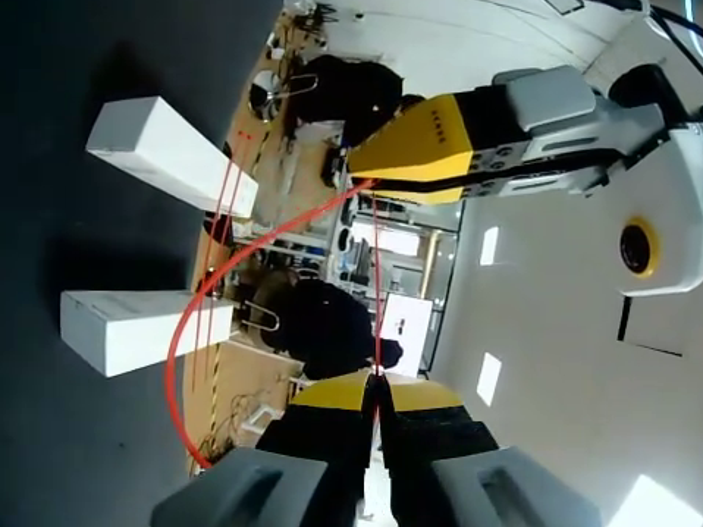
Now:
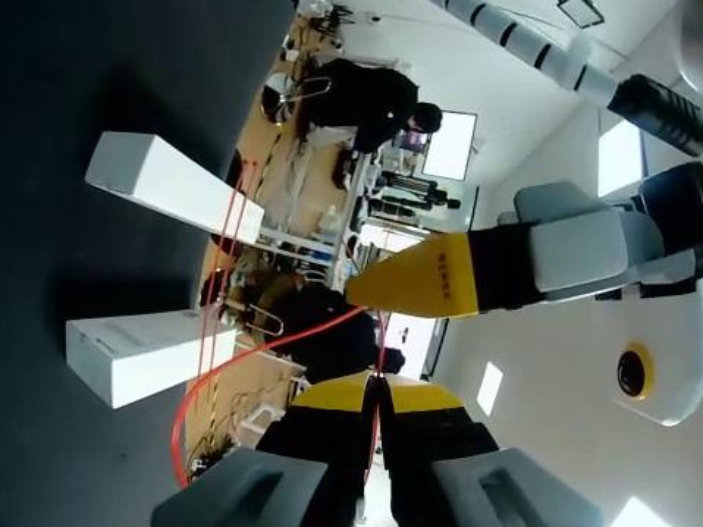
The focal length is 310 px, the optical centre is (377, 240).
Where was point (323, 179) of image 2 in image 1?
[312, 177]
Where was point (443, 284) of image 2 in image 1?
[438, 131]
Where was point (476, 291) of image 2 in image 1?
[467, 135]
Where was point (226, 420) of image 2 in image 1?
[227, 423]
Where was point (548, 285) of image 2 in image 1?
[529, 121]
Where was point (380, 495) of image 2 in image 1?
[381, 494]
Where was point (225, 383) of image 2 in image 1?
[224, 385]
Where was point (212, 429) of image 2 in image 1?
[213, 432]
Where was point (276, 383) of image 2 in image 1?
[275, 384]
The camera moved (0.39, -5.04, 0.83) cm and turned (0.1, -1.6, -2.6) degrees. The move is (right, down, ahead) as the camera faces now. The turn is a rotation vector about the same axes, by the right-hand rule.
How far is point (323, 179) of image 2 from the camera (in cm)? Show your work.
In image 1: (312, 177)
Lens distortion: small
Corrected for the turn = (312, 177) rotated by (-0.1, 1.6, 2.6) degrees = (324, 175)
Shift in y = 175 - 179 = -4 px, too small to triangulate
Estimated depth ≈ 366.5 cm
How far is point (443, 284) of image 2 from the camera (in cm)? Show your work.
In image 1: (438, 131)
Lens distortion: small
Corrected for the turn = (438, 131) rotated by (-0.1, 1.6, 2.6) degrees = (452, 134)
Shift in y = 134 - 284 = -150 px
Pixels from centre = 134 - 240 = -106 px
Depth = (focal length * move down - pixels from centre * move ahead) / shift = (310 * (-5.04) - (-106) * 0.83) / (-150) = (-1562.4 - (-87.98)) / (-150) = -1474.42 / (-150) = 9.8 cm
